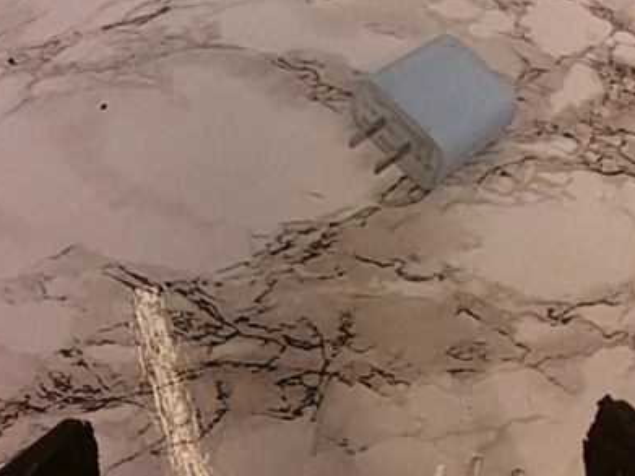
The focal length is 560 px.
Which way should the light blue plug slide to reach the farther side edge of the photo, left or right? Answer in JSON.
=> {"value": "left"}
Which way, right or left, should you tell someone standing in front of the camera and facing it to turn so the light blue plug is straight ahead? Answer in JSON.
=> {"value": "left"}
